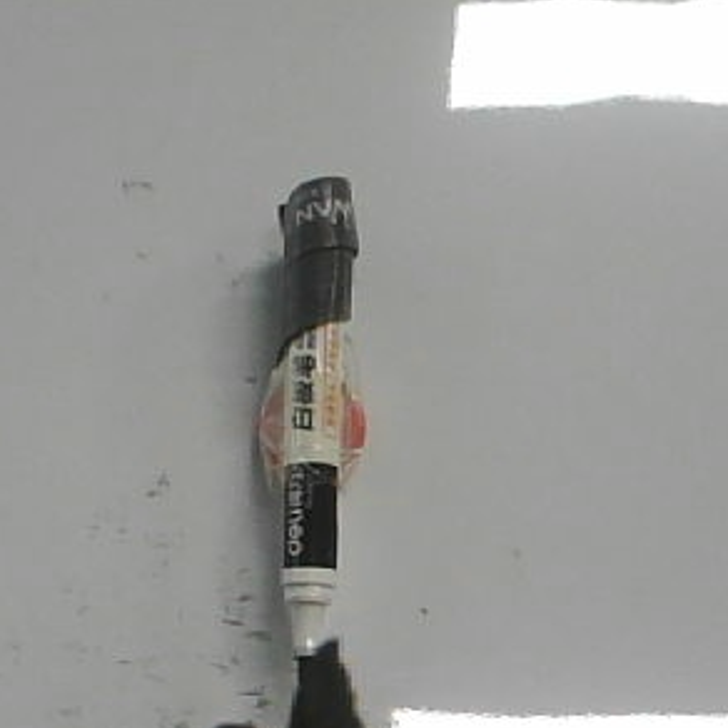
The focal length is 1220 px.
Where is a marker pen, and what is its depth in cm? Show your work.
Pixel: (310, 425)
Edges: (263, 417), (362, 417)
Size in pixels = 362 − 263 = 99 px
Actual size ≈ 2.8 cm
Distance = focal length × actual size ÷ size in pixels = 1220 × 2.8 ÷ 99 = 34.5 cm
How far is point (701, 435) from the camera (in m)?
0.347
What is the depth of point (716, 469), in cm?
34.5
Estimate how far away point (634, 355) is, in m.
0.352
